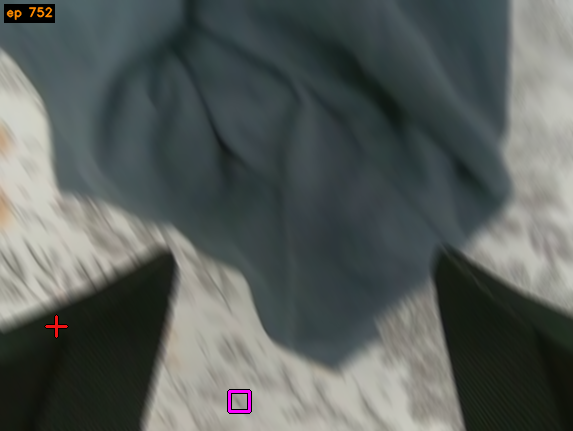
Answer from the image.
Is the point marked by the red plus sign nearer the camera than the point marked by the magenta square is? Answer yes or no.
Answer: Yes
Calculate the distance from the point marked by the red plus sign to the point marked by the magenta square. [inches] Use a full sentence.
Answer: The distance from the point marked by the red plus sign to the point marked by the magenta square is 8.7 inches.
